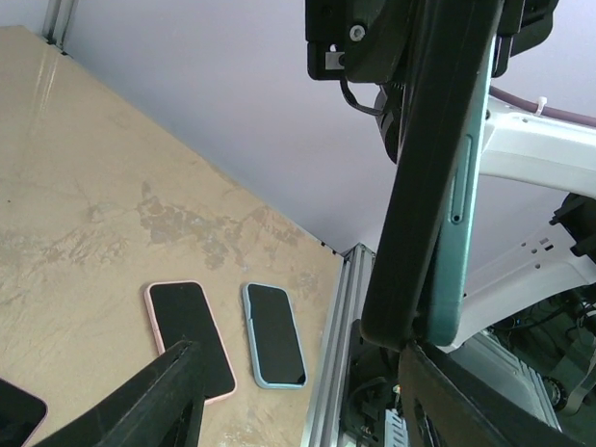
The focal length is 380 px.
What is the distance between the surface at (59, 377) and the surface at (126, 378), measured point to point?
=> ~6.0 cm
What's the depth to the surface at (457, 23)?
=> About 7.6 cm from the camera.
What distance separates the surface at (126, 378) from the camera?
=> Close to 37.2 cm.
